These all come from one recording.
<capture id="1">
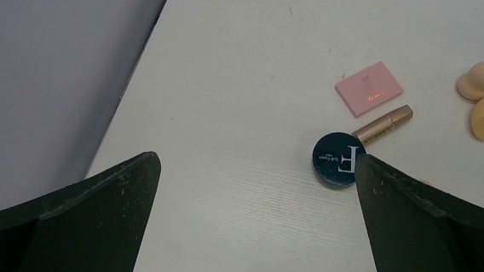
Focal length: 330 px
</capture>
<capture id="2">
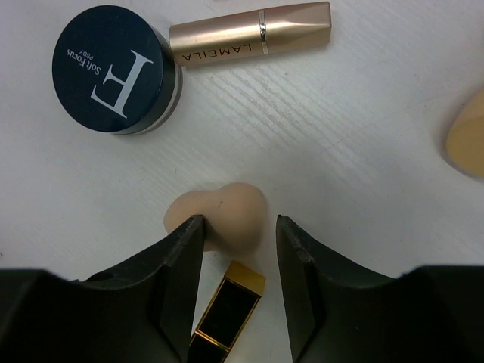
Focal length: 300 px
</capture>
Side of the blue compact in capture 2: left.
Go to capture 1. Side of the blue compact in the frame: right.
